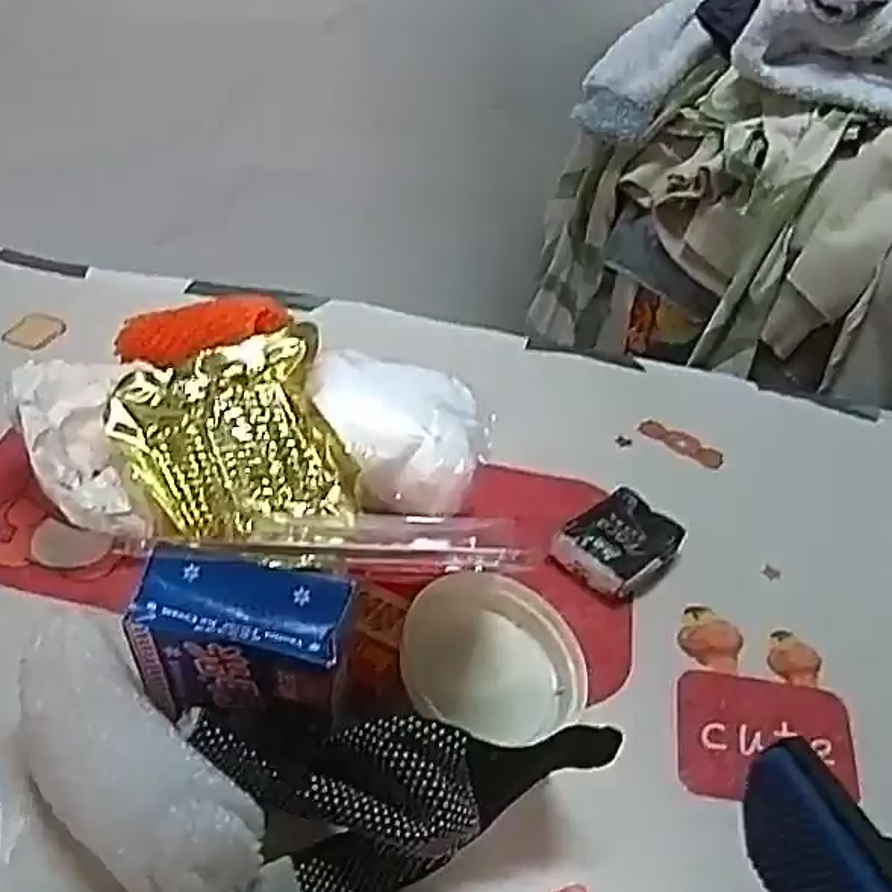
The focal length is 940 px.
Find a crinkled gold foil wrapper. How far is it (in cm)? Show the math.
Location: (224, 444)
Edges: (127, 474), (325, 421)
Size in the image = sqrt((325 - 127)^2 + (474 - 421)^2) = 205 px
Physical size: about 10.4 cm
Depth = focal length * physical size / size in the image = 940 * 10.4 / 205 = 47.7 cm
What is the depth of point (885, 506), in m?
0.552
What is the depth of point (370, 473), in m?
0.482
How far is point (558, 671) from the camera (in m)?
0.424
